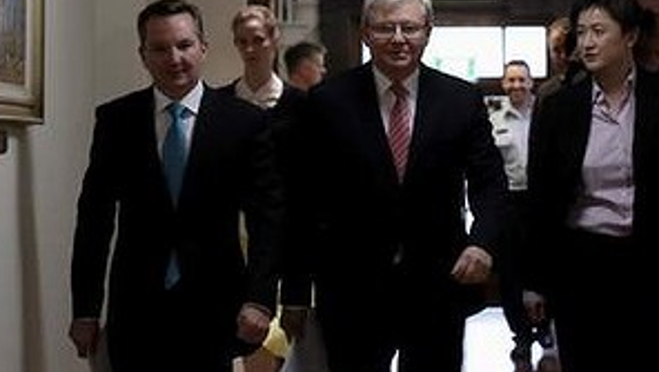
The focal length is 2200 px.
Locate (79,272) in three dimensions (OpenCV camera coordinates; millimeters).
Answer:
(-720, 251, 6366)

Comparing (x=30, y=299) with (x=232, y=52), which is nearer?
(x=30, y=299)

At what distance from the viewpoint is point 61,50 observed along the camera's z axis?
23.8ft

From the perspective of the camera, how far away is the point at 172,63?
20.9 feet

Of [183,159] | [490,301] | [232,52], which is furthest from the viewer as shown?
[490,301]

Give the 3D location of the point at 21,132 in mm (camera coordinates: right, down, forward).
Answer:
(-910, -157, 6557)

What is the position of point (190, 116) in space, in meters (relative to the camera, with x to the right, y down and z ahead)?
(-0.40, -0.20, 6.41)

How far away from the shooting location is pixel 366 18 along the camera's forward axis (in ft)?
20.8

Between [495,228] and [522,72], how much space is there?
5.26 metres

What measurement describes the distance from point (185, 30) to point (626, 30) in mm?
1339

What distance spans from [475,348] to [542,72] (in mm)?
1974

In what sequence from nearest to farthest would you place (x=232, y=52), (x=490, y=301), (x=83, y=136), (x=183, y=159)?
(x=183, y=159), (x=83, y=136), (x=232, y=52), (x=490, y=301)

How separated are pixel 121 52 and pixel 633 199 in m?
2.25

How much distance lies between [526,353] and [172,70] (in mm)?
7033

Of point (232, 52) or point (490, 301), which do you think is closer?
point (232, 52)

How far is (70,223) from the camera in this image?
24.1 feet

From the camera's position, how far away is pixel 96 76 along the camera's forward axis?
795 cm

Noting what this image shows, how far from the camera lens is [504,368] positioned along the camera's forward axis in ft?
44.7

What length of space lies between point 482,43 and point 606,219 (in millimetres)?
8820

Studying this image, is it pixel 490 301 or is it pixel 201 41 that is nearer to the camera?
pixel 201 41

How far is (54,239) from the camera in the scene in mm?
7085

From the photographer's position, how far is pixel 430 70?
21.3ft

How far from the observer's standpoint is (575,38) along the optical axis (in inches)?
295
